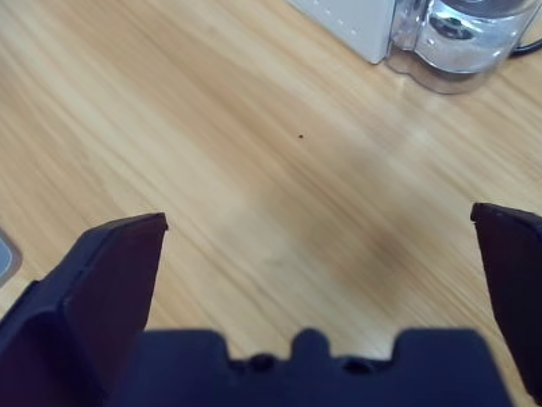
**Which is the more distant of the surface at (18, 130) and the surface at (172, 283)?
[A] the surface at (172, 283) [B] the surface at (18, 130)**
[B]

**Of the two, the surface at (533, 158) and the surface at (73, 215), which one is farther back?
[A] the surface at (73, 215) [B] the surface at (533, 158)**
[A]

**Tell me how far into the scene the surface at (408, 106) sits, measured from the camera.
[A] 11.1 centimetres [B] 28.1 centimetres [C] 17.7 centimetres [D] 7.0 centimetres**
[B]

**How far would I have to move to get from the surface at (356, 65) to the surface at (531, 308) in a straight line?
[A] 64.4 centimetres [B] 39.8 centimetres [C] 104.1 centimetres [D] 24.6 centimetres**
[D]

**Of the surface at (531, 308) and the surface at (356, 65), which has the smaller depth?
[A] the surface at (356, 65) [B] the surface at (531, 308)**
[B]

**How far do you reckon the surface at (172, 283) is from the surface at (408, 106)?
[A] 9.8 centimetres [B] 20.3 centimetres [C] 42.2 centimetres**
[B]

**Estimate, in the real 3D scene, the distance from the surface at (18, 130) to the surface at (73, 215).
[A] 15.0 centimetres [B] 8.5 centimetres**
[B]

